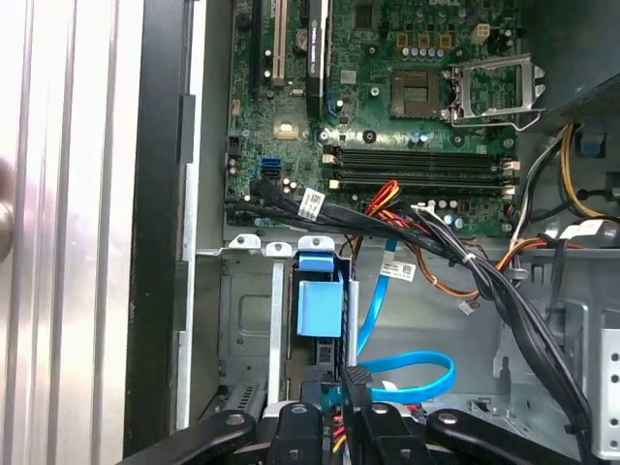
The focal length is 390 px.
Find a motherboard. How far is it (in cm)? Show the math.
Pixel: (345, 91)
Opposite edges: (230, 114), (501, 118)
Apparent size = √((501 − 230)² + (118 − 114)²) = 271 px
Actual size ≈ 22.6 cm
Depth = focal length × actual size ÷ apparent size = 390 × 22.6 ÷ 271 = 32.5 cm
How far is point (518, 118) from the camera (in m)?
0.310
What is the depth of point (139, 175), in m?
0.170
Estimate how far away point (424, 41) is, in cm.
32.6
